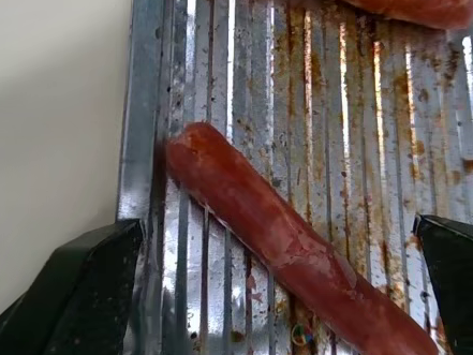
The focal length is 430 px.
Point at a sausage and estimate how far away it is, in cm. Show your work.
Pixel: (295, 251)
Opposite edges: (278, 281), (321, 237)
Apparent size = √((321 - 278)² + (281 - 237)²) = 62 px
Actual size ≈ 1.7 cm
Depth = focal length · actual size / apparent size = 430 · 1.7 / 62 = 11.8 cm
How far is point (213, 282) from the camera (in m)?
0.121
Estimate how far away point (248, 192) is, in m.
0.117
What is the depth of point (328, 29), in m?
0.149
